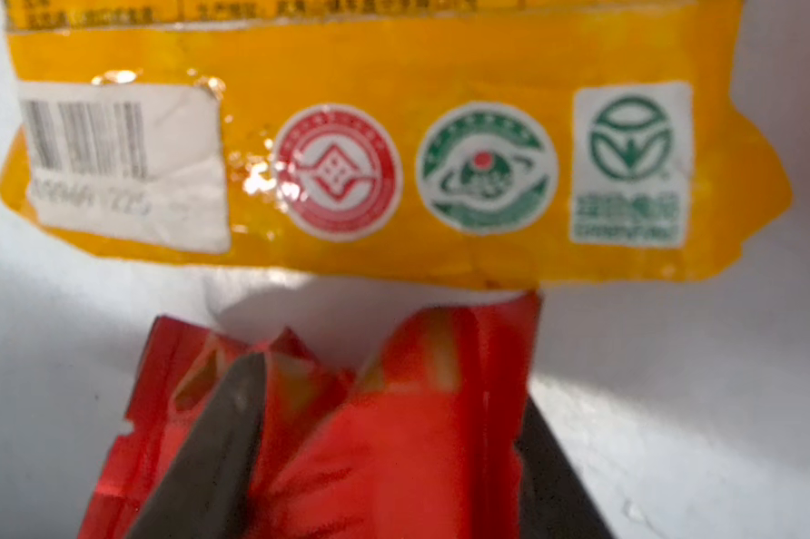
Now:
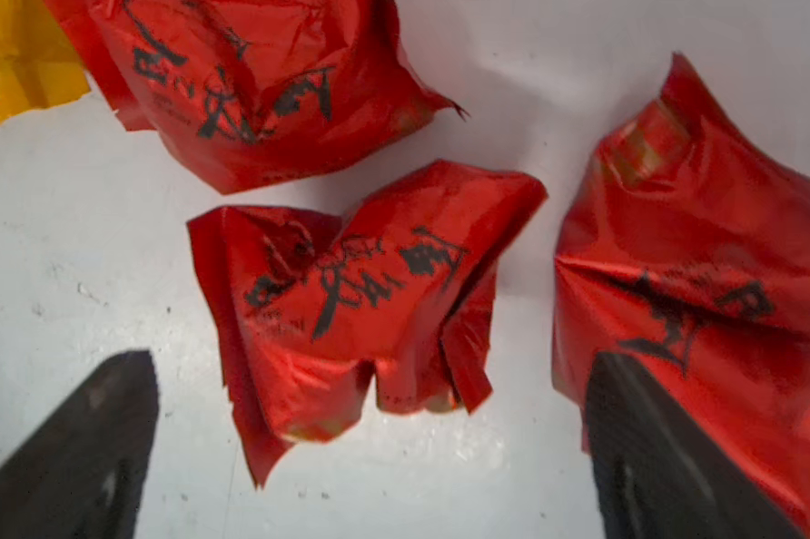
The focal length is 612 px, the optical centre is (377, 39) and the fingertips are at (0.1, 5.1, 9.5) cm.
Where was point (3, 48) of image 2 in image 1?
[721, 131]
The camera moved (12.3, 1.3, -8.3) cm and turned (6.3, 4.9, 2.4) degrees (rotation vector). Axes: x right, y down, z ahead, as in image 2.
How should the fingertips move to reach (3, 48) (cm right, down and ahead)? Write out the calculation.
In image 1: (721, 131)
Lens distortion: small
Corrected for the turn = (721, 131) rotated by (-6.3, -4.9, -2.4) degrees = (666, 182)
Shift in x = 666 - 3 = 663 px
Pixels from centre = 666 - 377 = 289 px
Depth = (focal length · move right - pixels from centre · move ahead) / shift = (612 · 12.3 - 289 · (-8.3)) / 663 = (7527.6 - (-2398.7)) / 663 = 9926.3 / 663 = 15.0 cm
Right of the camera = (x - centre x) · depth / focal length = (3 - 377) · 15.0 / 612 = -9.2 cm
Down from the camera = (y - centre y) · depth / focal length = (48 - 39) · 15.0 / 612 = 0.2 cm
From the fingertips = (right, down, depth) - fingertips = (-9.2, 0.2, 15.0) - (0.1, 5.1, 9.5) = (-9.3, -4.9, 5.5) cm
If I closed now, would that point be between the fingertips? no
